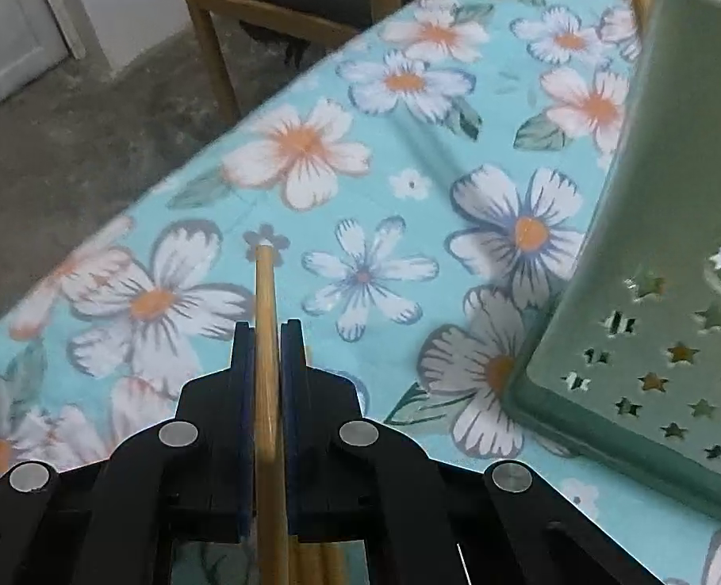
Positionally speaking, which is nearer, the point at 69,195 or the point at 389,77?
the point at 389,77

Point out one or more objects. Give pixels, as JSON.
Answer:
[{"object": "single chopstick", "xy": [263, 285]}]

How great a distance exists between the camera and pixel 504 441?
152 mm

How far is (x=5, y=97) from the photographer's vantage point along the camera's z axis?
112.4cm

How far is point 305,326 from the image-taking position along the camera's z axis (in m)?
0.176

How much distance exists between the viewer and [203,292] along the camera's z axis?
18.1 centimetres

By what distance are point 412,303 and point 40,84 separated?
1542mm

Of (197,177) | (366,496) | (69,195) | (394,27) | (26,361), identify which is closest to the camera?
(366,496)

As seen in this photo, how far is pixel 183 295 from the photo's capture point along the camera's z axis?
18.0cm

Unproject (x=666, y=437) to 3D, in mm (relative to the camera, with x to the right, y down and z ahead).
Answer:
(91, 45, 118)

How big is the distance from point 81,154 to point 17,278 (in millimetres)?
361

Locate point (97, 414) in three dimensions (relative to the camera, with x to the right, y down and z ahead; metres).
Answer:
(-0.094, 0.049, 0.156)

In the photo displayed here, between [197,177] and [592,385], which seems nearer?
[592,385]

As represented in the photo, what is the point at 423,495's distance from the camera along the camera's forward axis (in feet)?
0.243

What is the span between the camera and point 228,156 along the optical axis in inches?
8.46

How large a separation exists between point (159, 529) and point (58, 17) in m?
1.593

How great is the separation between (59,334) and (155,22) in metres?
1.363

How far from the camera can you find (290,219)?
19.7 cm
